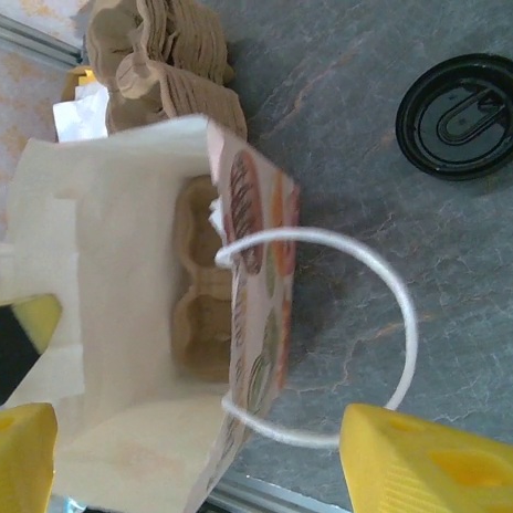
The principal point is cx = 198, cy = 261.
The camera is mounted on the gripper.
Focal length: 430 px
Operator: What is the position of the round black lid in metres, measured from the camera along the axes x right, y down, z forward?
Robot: (0.206, -0.111, 0.328)
